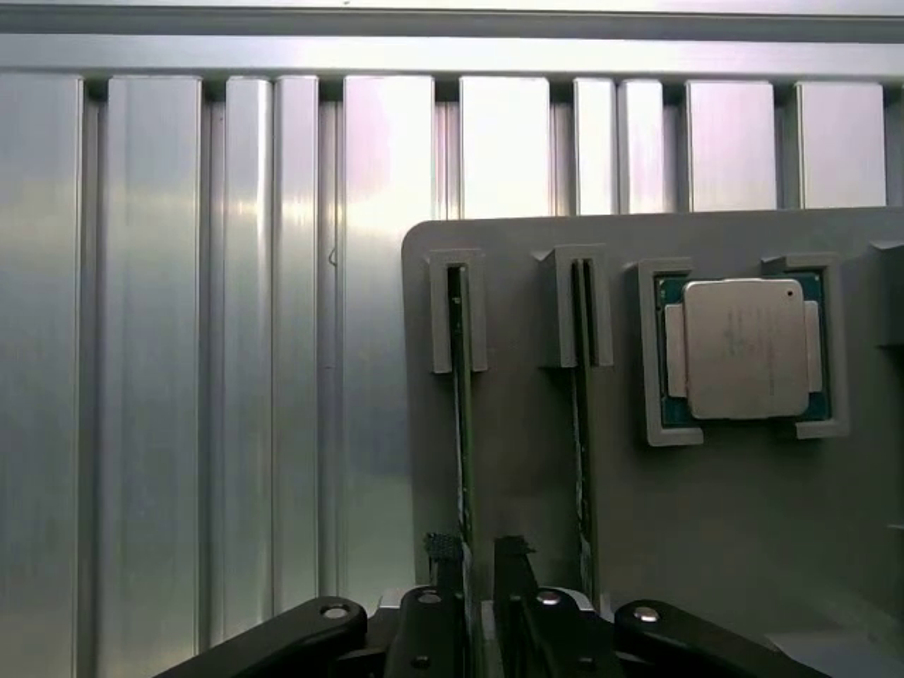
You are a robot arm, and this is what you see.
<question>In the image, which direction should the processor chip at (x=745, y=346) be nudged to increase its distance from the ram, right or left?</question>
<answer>Right.</answer>
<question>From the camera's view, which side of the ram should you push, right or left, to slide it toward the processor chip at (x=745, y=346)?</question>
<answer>Left.</answer>
